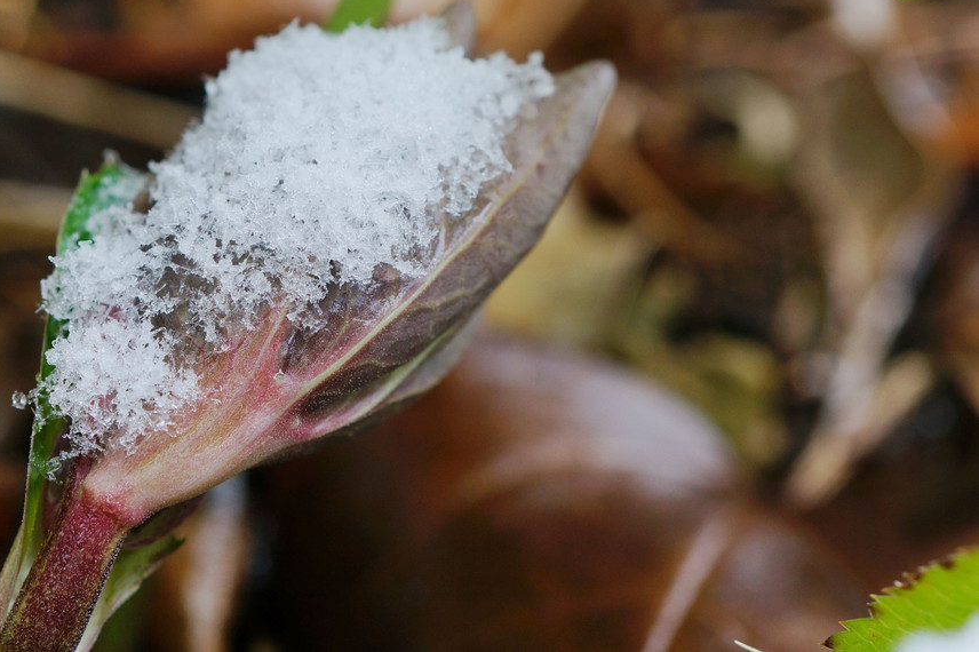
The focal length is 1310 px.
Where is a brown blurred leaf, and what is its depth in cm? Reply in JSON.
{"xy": [542, 525], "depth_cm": 8.8}
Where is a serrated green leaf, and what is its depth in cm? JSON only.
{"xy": [45, 421], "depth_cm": 5.9}
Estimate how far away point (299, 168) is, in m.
0.06
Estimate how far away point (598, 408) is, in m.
0.10
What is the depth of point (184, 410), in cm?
5.9
